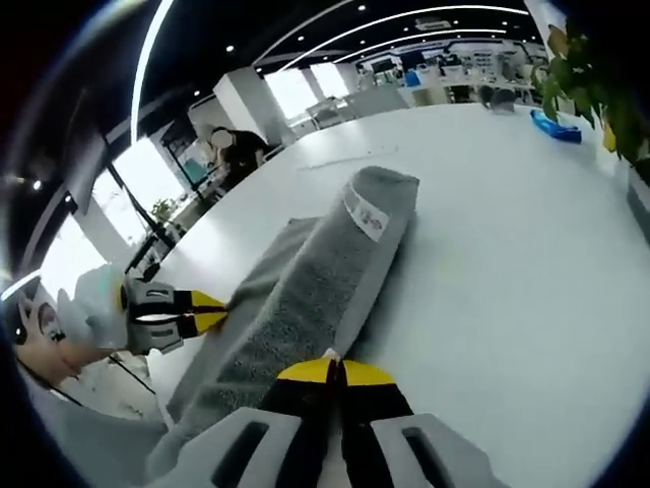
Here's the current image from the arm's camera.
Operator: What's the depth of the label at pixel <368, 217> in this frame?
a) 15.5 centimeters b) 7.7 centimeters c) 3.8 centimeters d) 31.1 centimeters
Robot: a)
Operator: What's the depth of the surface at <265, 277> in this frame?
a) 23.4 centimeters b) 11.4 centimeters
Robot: a)
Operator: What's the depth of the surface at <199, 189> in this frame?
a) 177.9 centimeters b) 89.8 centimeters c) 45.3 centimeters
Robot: a)
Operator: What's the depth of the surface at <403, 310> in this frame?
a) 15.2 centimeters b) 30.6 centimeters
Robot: a)
